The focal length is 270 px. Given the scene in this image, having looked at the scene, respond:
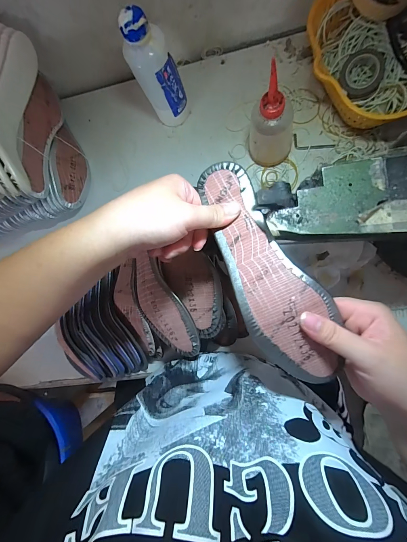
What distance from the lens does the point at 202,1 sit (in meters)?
0.378

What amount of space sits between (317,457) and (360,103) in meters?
0.439

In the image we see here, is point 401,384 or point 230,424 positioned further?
point 230,424

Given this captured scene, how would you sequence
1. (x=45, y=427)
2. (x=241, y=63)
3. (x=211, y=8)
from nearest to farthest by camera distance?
1. (x=211, y=8)
2. (x=241, y=63)
3. (x=45, y=427)

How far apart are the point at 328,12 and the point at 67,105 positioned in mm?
440

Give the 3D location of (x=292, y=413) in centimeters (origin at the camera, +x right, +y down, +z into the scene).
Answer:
(8.5, 13.7, 26.1)

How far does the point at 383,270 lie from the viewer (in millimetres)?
411

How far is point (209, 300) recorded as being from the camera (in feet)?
1.210

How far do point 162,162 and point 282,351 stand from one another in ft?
1.227

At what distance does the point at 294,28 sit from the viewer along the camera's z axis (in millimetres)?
430

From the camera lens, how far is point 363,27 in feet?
1.180

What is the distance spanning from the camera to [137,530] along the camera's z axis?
0.521 ft

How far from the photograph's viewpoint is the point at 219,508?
0.181m

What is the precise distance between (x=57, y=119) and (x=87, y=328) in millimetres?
335

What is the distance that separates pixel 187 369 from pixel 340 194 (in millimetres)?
273

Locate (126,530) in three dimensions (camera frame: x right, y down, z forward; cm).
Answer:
(-4.5, 15.0, 15.7)

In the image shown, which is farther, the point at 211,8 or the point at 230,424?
the point at 211,8

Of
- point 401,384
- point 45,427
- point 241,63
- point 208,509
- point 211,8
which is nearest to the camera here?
point 208,509

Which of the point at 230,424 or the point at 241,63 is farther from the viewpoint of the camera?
the point at 241,63

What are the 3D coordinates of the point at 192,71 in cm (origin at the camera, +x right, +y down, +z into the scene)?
(-1.8, -33.7, 45.8)

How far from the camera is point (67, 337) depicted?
1.391 feet

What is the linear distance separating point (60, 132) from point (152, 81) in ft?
0.619

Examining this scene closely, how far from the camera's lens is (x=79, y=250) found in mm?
202
